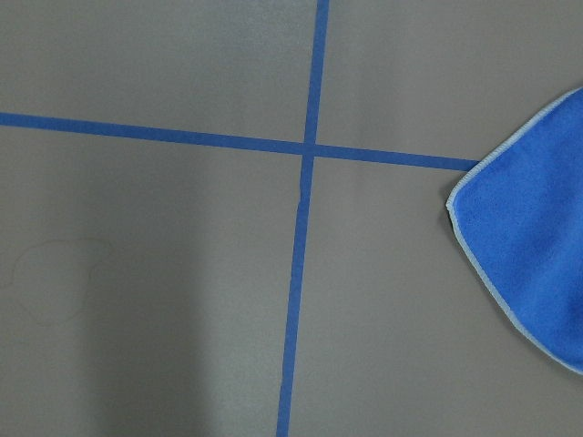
measured depth of the spot at pixel (309, 209) - 35.3 cm
the spot at pixel (48, 412) depth from viewpoint - 34.4 cm
range to the spot at pixel (158, 243) - 34.5 cm
viewer distance to the spot at pixel (153, 350) - 34.8 cm
